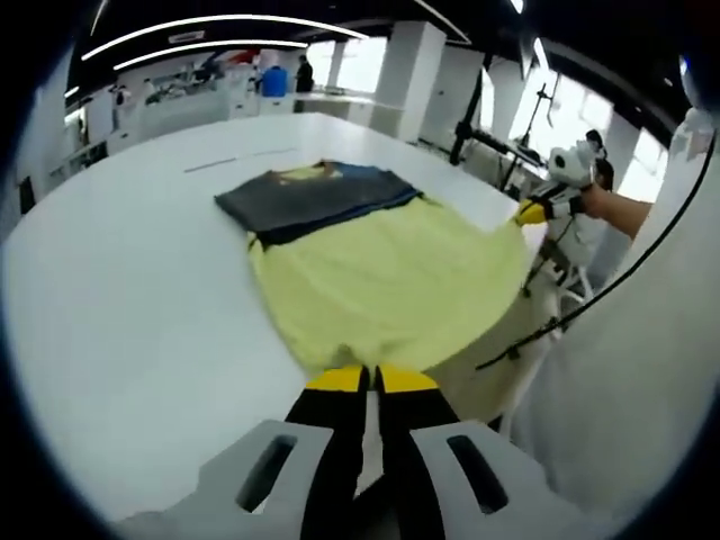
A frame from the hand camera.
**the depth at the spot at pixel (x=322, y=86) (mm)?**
3998 mm.

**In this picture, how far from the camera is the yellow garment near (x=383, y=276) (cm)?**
Maybe 25.7 cm.

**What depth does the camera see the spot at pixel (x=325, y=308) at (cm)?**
That's 21.0 cm.

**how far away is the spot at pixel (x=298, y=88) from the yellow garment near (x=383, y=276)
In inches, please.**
Around 178.0 in, point to point.

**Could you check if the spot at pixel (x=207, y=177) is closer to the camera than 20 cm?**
Nope.

